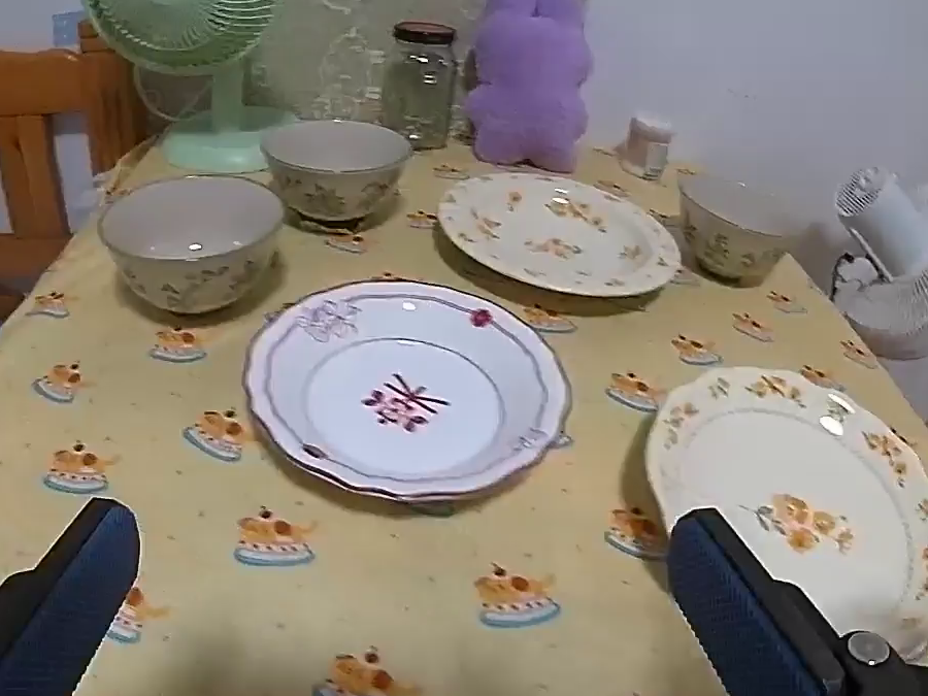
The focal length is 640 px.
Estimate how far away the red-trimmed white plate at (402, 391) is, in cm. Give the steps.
Real span ≈ 17.4 cm
Edges: (249, 356), (562, 423)
Apparent span = √((562 - 249)² + (423 - 356)²) = 320 px
Distance = focal length × real span / apparent span = 640 × 17.4 / 320 = 34.8 cm
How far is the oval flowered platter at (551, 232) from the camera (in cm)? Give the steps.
Real span ≈ 20.1 cm
Edges: (444, 196), (674, 273)
Apparent span = √((674 - 444)² + (273 - 196)²) = 243 px
Distance = focal length × real span / apparent span = 640 × 20.1 / 243 = 52.9 cm
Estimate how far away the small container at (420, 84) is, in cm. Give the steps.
Real span ≈ 8.0 cm
Edges: (382, 80), (454, 89)
Apparent span = √((454 - 382)² + (89 - 80)²) = 73 px
Distance = focal length × real span / apparent span = 640 × 8.0 / 73 = 70.1 cm
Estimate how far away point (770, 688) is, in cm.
6.6
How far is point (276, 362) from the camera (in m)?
0.351
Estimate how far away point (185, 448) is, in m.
0.326
